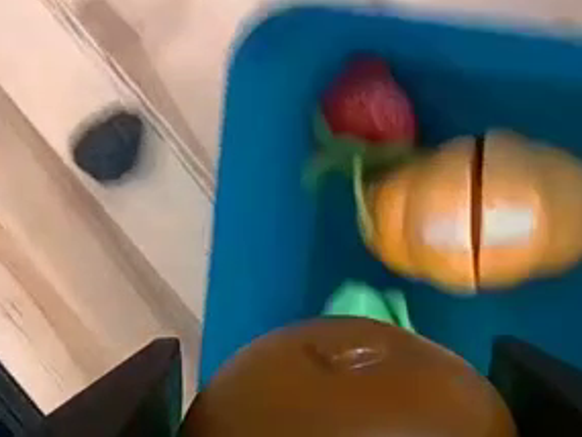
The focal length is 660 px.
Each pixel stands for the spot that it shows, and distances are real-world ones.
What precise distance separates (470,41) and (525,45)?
1.3 centimetres

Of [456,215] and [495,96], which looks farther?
[495,96]

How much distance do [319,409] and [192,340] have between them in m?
0.18

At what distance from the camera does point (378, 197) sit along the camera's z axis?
7.63 inches

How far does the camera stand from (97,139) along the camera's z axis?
22.6 cm

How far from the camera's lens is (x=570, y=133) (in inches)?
7.72

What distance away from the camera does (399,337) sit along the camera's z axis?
8.9 cm

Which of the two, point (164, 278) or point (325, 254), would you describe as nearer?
point (325, 254)

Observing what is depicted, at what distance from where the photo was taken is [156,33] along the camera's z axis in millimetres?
231

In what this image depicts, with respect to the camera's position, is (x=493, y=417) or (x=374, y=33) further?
(x=374, y=33)

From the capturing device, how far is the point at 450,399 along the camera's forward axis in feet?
0.26

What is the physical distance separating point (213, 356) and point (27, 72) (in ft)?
0.46

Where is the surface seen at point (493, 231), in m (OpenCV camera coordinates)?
(0.053, 0.004, 0.175)

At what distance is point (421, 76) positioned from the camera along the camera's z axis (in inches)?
8.06

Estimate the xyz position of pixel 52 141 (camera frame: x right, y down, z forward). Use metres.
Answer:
(-0.092, -0.029, 0.254)

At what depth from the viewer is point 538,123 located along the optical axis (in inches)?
7.81

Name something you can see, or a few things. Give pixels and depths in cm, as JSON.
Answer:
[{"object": "blue tray", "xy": [268, 80], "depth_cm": 17.1}]

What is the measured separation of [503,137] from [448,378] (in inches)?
4.66
